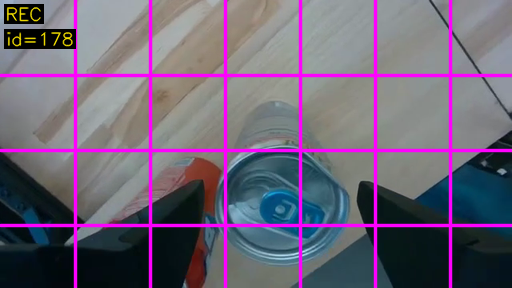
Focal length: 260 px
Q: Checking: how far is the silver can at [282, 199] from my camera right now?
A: 9.9 centimeters.
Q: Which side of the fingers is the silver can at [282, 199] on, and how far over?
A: 0.1 centimeters left.
